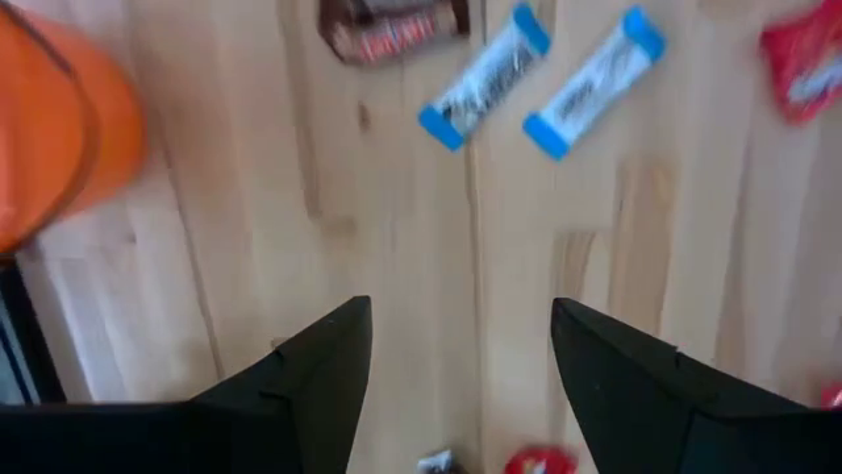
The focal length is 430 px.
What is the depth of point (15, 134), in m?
0.167
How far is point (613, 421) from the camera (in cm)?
7.8
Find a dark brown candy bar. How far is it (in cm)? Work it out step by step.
Pixel: (372, 30)
Edges: (320, 32), (469, 32)
Apparent size = 469 - 320 = 149 px
True size: about 9.2 cm
Depth = focal length * true size / apparent size = 430 * 9.2 / 149 = 26.6 cm
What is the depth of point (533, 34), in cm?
26.3
